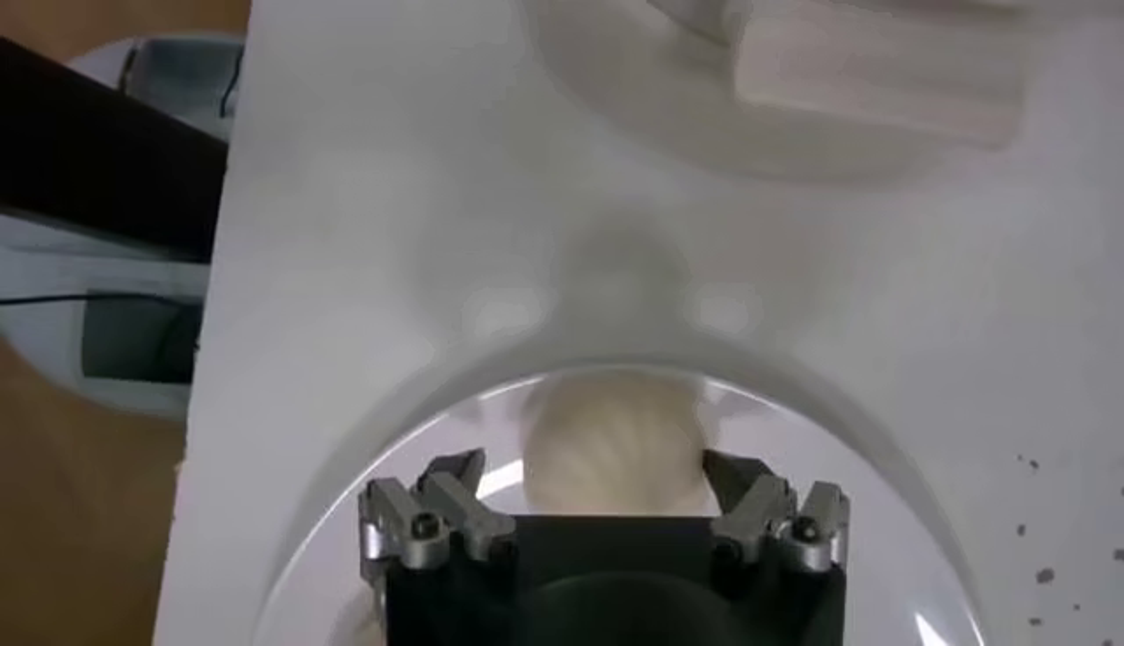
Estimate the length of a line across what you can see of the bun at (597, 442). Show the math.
Physical size ~ 7.9 cm
Edge pixels: (522, 442), (706, 442)
Size in pixels = 706 - 522 = 184 px
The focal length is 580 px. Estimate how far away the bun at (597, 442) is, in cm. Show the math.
Depth = focal length * physical size / size in pixels = 580 * 7.9 / 184 = 24.9 cm
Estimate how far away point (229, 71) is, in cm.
86.3
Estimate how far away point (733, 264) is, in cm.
28.1
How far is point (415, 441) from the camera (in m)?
0.243
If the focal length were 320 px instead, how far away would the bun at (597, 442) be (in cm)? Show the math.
Depth = focal length * physical size / size in pixels = 320 * 7.9 / 184 = 13.7 cm
